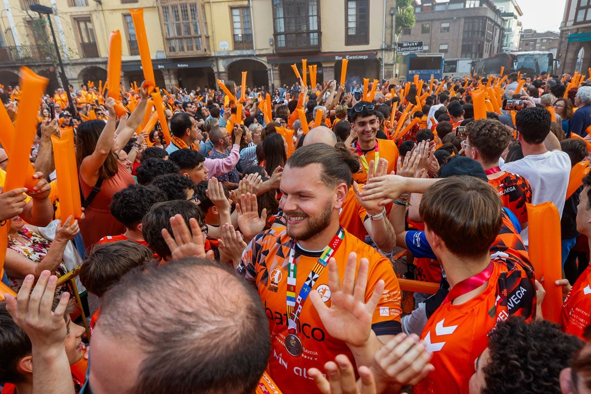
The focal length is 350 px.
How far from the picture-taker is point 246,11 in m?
30.6

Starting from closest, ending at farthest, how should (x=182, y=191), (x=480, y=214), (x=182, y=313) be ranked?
(x=182, y=313) → (x=480, y=214) → (x=182, y=191)

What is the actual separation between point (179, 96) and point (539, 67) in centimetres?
2755

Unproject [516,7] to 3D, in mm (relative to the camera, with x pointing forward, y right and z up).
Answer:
(74740, 47298, 40380)

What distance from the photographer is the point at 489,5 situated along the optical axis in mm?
53484

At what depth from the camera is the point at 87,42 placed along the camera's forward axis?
1249 inches

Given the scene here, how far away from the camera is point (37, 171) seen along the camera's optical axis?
315 cm

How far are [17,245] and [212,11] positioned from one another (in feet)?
105

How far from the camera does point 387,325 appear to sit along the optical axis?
68.5 inches

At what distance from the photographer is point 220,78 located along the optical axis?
31.5 m

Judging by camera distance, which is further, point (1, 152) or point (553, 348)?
point (1, 152)

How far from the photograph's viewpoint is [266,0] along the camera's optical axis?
29.9m

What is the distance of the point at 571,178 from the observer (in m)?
3.67

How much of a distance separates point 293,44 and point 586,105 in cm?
2693

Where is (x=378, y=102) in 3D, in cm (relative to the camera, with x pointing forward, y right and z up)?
(1084, 255, 285)

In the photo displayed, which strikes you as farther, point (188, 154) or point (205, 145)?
point (205, 145)

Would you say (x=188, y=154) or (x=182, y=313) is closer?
(x=182, y=313)

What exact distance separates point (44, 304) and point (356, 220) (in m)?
2.32

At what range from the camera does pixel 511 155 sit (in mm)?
4581

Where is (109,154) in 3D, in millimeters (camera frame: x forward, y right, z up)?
(3650, -1819, 406)

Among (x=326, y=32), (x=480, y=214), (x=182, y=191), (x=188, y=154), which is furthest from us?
(x=326, y=32)

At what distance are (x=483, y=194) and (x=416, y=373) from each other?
0.97 meters

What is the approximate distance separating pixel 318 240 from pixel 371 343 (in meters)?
0.75
